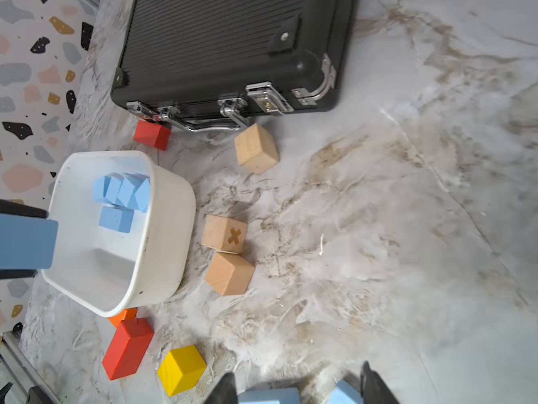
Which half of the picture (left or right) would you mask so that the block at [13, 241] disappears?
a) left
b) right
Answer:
a)
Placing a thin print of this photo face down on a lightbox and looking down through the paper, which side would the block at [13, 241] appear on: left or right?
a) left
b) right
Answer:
b)
